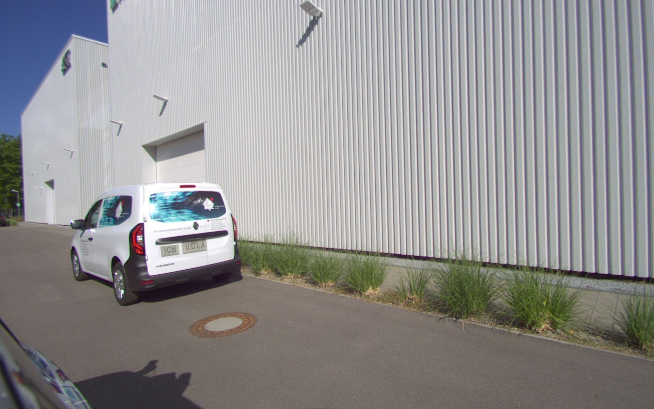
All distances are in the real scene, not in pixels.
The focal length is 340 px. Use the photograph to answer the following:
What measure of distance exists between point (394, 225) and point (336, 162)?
2141 mm

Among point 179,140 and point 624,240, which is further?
point 179,140

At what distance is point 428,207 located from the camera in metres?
6.79

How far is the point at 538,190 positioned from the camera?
5.60 meters

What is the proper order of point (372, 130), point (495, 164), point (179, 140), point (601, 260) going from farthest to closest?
point (179, 140) > point (372, 130) > point (495, 164) > point (601, 260)

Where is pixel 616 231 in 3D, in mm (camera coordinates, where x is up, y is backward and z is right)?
(-391, -4887, 4236)

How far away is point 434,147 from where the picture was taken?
21.8 feet

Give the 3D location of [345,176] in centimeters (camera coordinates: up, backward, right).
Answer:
(62, -821, 57)

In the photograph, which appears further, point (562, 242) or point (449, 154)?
point (449, 154)

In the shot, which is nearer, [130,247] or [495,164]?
[130,247]

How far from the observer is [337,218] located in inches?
331

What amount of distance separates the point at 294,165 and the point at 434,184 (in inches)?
161

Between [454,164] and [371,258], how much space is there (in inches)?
106

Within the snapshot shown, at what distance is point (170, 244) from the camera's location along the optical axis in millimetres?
4938

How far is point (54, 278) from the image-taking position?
7.43 meters

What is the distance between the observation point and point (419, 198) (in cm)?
689

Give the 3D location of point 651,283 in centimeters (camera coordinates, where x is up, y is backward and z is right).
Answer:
(-107, -469, 454)

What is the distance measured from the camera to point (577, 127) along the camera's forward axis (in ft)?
16.7

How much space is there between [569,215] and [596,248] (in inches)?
22.5

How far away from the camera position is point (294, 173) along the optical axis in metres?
9.43

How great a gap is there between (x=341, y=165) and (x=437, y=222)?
270 cm

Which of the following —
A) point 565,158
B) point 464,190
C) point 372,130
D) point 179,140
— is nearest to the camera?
point 565,158

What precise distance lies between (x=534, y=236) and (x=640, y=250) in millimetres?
1267
